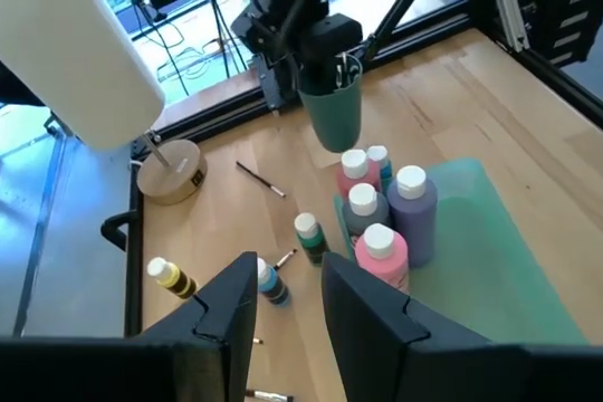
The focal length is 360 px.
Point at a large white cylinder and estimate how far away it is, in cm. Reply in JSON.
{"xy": [56, 39], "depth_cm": 42.4}
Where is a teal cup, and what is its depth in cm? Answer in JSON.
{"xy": [332, 102], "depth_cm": 44.6}
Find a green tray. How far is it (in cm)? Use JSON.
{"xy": [482, 284], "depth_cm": 43.0}
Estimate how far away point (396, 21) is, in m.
0.637
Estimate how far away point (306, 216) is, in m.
0.452
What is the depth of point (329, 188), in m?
0.586
